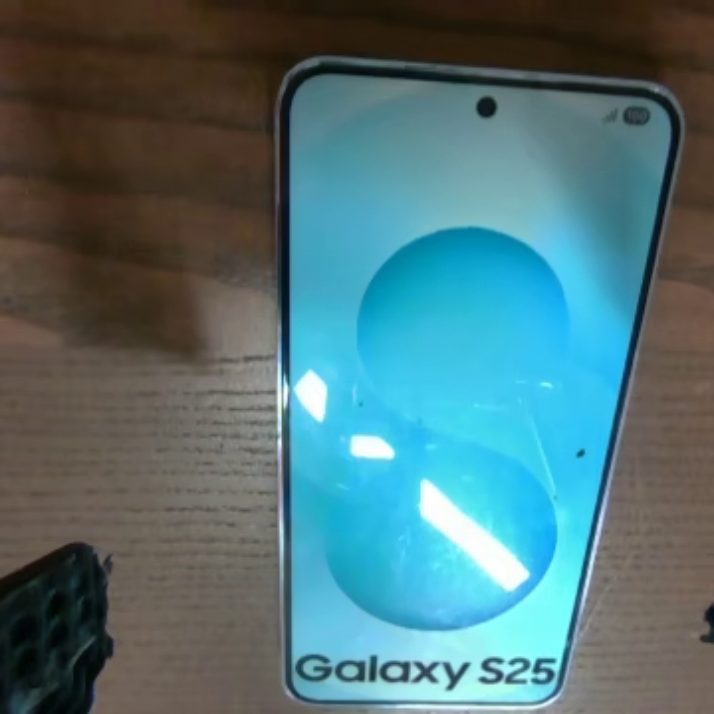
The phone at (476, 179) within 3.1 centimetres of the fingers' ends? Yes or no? No
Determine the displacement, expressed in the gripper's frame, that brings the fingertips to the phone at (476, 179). Right by 1.3 centimetres, up by 5.1 centimetres, forward by 4.3 centimetres
